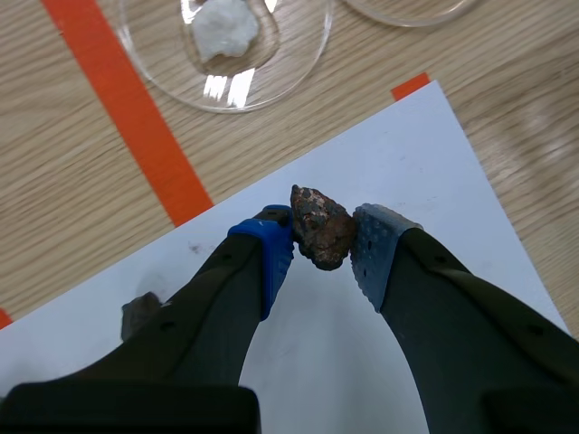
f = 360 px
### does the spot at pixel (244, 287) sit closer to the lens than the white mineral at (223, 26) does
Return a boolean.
True

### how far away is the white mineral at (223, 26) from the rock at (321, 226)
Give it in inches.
3.5 inches

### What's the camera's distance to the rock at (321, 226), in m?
0.132 metres

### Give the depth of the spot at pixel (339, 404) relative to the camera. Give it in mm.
166 millimetres

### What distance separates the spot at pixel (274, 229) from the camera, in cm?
12.2 centimetres

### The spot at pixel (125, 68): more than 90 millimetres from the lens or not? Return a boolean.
True

